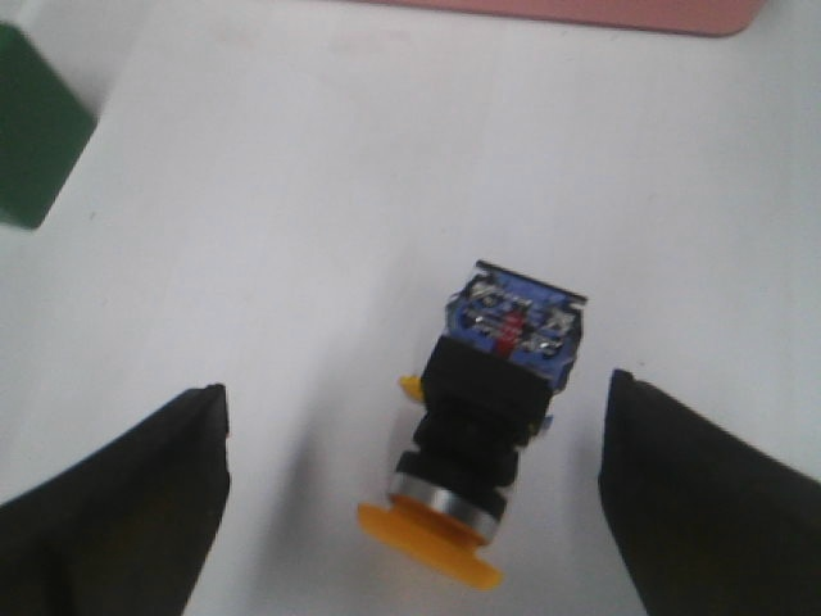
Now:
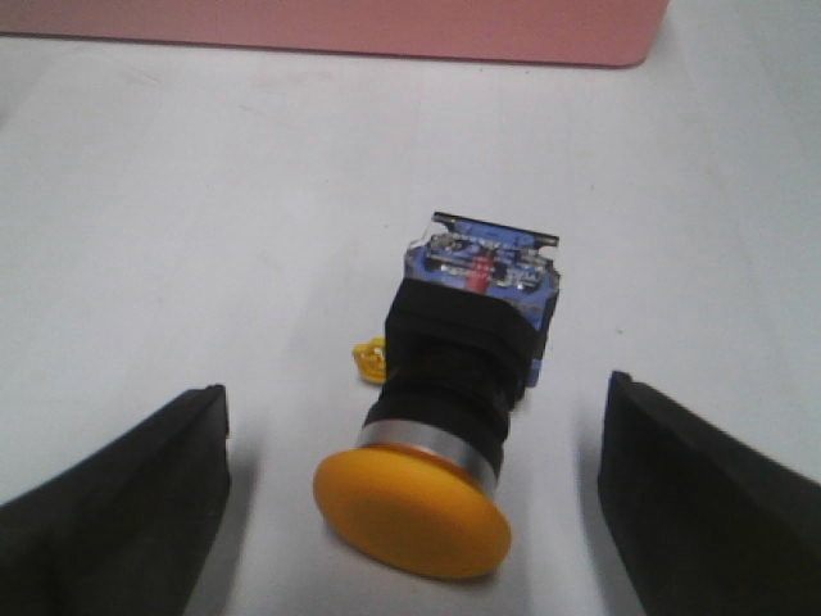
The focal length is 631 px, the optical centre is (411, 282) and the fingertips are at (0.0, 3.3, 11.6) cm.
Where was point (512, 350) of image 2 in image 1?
[523, 413]
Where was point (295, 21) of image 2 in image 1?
out of view
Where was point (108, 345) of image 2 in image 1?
[208, 339]
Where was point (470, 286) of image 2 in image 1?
[496, 350]
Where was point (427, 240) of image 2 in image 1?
[467, 292]
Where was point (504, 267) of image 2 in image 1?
[531, 330]
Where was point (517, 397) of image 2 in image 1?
[532, 435]
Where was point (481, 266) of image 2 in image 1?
[510, 327]
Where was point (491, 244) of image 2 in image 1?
[523, 301]
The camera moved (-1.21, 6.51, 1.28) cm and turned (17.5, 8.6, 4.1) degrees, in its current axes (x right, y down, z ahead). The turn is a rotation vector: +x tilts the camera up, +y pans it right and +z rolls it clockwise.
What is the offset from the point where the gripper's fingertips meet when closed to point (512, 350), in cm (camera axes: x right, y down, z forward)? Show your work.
Match in image 1: (523, 413)
Lens distortion: small
Corrected for the turn = (523, 413) rotated by (-17.5, -8.6, -4.1) degrees = (451, 624)
Disparity in y = 624 - 350 = 274 px
Pixels from centre = 624 - 282 = 342 px
Depth = (focal length * move down - pixels from centre * move ahead) / disparity = (631 * 6.51 - 342 * 1.28) / 274 = (4107.81 - 437.76) / 274 = 3670.05 / 274 = 13.4 cm
Right of the camera = (x - centre x) * depth / focal length = (512 - 411) * 13.4 / 631 = 2.1 cm
Down from the camera = (y - centre y) * depth / focal length = (350 - 282) * 13.4 / 631 = 1.4 cm
From the fingertips = (right, down, depth) - fingertips = (2.1, 1.4, 13.4) - (0.0, 3.3, 11.6) = (2.1, -1.9, 1.8) cm
Would closing now pinch that exact spot? no
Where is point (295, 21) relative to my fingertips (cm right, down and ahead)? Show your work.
Match in image 1: out of view, so can't triangulate
Depth by eye ≈ 24.4 cm
Right of the camera = (x - centre x) * depth / focal length = (295 - 411) * 24.4 / 631 = -4.5 cm
Down from the camera = (y - centre y) * depth / focal length = (21 - 282) * 24.4 / 631 = -10.1 cm
From the fingertips = (right, down, depth) - fingertips = (-4.5, -10.1, 24.4) - (0.0, 3.3, 11.6) = (-4.5, -13.4, 12.8) cm
Would closing now pinch that exact spot? no
